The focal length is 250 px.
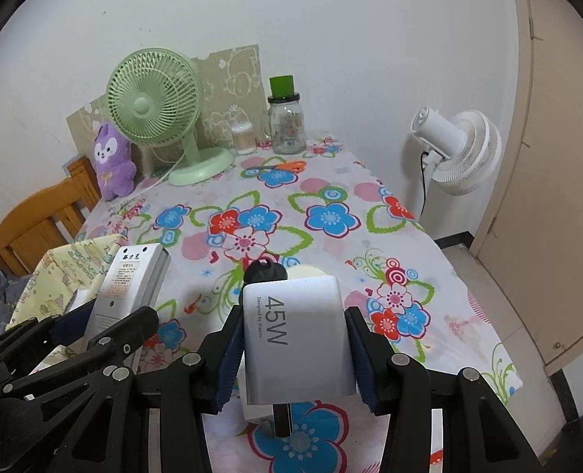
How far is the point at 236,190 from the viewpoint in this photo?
1.501 ft

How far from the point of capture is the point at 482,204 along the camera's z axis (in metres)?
0.99

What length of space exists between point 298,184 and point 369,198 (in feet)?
0.43

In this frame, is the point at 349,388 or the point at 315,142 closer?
the point at 349,388

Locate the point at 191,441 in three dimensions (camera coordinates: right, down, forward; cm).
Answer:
(-2.5, 4.9, 4.0)

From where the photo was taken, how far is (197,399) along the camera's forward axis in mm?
59

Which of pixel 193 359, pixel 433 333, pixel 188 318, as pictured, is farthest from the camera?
pixel 188 318

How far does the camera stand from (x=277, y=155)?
56.2cm

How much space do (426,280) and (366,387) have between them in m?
0.23

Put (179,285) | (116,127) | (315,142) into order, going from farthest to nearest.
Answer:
(315,142) → (116,127) → (179,285)

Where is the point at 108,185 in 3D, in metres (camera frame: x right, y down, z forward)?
(-0.484, -0.143, 0.506)

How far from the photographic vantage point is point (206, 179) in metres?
0.52

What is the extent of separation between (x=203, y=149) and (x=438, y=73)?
0.78m

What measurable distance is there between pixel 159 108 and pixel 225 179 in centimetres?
20.8

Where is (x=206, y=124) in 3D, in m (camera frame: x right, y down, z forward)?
(-0.231, -0.309, 0.592)

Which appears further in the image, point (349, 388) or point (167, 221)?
point (167, 221)

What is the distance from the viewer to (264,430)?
0.523 feet

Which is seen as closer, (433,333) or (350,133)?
(433,333)

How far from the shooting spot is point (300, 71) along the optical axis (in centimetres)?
54.8

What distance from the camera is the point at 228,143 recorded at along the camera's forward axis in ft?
2.11

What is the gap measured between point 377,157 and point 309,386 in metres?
0.80

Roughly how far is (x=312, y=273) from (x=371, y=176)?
0.27 m

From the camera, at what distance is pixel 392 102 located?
63.8 centimetres
